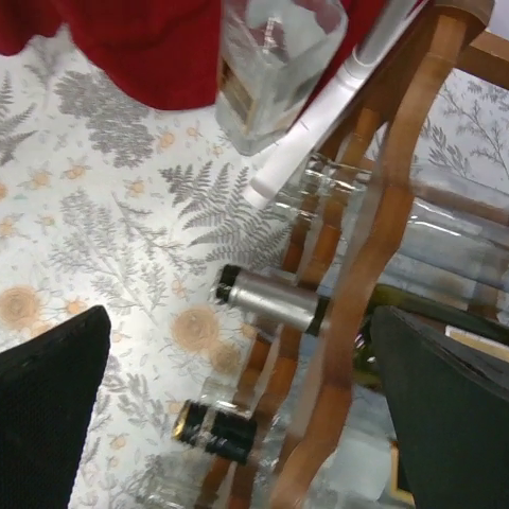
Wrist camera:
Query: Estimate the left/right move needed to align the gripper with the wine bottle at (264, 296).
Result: right 1.4 centimeters
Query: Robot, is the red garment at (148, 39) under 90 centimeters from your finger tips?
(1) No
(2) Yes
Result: (2)
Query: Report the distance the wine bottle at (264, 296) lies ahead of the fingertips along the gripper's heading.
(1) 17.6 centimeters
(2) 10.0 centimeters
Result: (2)
